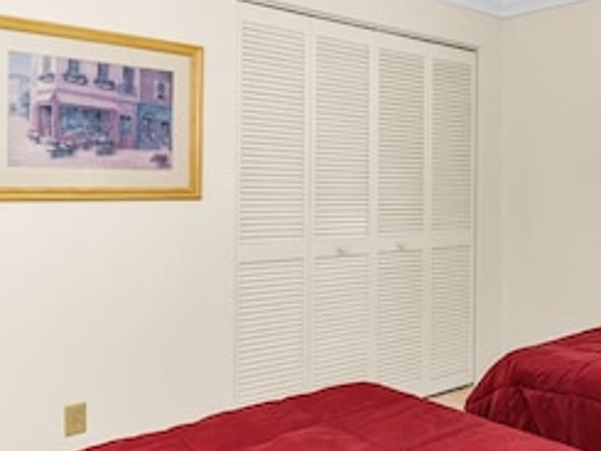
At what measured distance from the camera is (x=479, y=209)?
4.47 metres

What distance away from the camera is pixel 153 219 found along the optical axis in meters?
3.30

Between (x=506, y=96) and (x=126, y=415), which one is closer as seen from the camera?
(x=126, y=415)

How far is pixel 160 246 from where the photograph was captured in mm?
3315

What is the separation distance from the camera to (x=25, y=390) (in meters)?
3.04

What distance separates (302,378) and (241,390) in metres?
0.34

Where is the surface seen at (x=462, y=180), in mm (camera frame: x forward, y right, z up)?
(4395, 975, 270)

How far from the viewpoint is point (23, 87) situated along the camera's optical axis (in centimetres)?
304

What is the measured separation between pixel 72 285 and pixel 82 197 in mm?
343

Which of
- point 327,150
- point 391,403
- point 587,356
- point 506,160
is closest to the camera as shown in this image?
point 391,403

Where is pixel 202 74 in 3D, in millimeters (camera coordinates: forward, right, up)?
(3407, -386, 634)

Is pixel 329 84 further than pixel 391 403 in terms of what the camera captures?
Yes

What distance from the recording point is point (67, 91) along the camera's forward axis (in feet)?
10.2

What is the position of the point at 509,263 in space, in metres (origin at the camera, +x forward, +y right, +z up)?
(4.50, 1.30, -0.24)

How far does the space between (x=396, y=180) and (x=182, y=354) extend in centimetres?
150

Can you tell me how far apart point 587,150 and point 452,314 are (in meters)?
1.24

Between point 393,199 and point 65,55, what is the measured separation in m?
1.76

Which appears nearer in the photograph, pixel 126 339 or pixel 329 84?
pixel 126 339

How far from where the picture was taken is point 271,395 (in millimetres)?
3639

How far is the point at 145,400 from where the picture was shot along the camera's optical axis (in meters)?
3.29

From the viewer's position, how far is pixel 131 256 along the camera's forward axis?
3.25 metres

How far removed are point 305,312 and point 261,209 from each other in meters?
0.55

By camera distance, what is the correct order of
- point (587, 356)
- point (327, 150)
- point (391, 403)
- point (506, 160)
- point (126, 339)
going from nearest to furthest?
point (391, 403)
point (587, 356)
point (126, 339)
point (327, 150)
point (506, 160)
